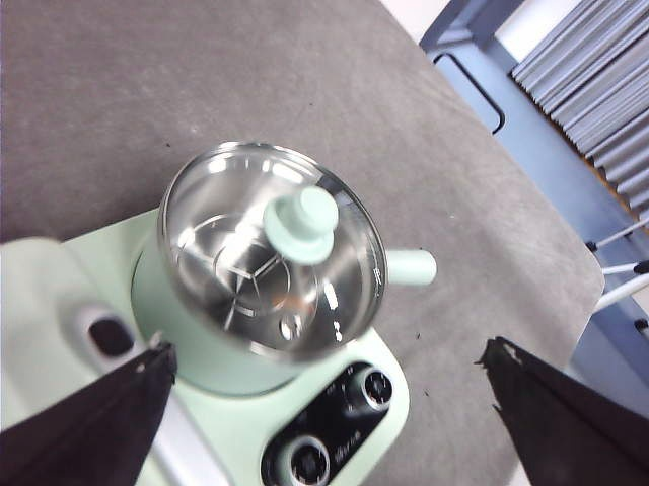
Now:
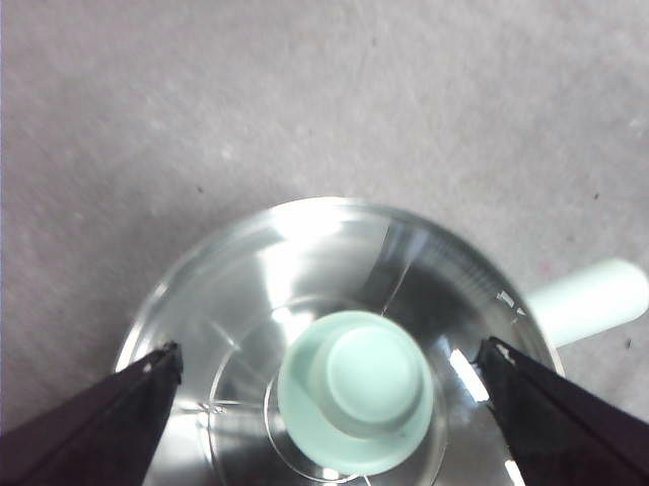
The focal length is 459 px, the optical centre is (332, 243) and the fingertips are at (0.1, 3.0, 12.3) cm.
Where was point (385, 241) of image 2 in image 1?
[319, 187]
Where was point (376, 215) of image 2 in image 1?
[318, 170]
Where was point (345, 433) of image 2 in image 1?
[296, 239]
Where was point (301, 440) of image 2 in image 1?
[273, 238]
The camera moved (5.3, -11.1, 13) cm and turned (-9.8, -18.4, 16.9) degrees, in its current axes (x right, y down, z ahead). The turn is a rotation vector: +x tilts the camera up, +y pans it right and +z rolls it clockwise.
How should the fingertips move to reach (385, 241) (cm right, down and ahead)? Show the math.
Same point in image 1: (319, 187)
Lens distortion: small
With the camera's turn undone = (319, 187) rotated by (9.8, 18.4, -16.9) degrees = (441, 86)
Parallax in y = 86 - 241 = -155 px
Pixels from centre = 86 - 243 = -157 px
Depth = (focal length * move down - pixels from centre * move ahead) / parallax = (459 * (-11.1) - (-157) * 13) / (-155) = (-5094.9 - (-2041)) / (-155) = -3053.9 / (-155) = 19.7 cm
Right of the camera = (x - centre x) * depth / focal length = (385 - 332) * 19.7 / 459 = 2.3 cm
Down from the camera = (y - centre y) * depth / focal length = (241 - 243) * 19.7 / 459 = -0.1 cm
Offset = (right, down, depth) - fingertips = (2.3, -0.1, 19.7) - (0.1, 3.0, 12.3) = (2.2, -3.1, 7.4) cm
Between the fingers? no
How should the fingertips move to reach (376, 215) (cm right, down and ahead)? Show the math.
Same point in image 1: (318, 170)
Lens distortion: small
With the camera's turn undone = (318, 170) rotated by (9.8, 18.4, -16.9) degrees = (435, 68)
Parallax in y = 68 - 215 = -147 px
Pixels from centre = 68 - 243 = -175 px
Depth = (focal length * move down - pixels from centre * move ahead) / parallax = (459 * (-11.1) - (-175) * 13) / (-147) = (-5094.9 - (-2275)) / (-147) = -2819.9 / (-147) = 19.2 cm
Right of the camera = (x - centre x) * depth / focal length = (376 - 332) * 19.2 / 459 = 1.8 cm
Down from the camera = (y - centre y) * depth / focal length = (215 - 243) * 19.2 / 459 = -1.2 cm
Offset = (right, down, depth) - fingertips = (1.8, -1.2, 19.2) - (0.1, 3.0, 12.3) = (1.7, -4.2, 6.9) cm
Between the fingers? no
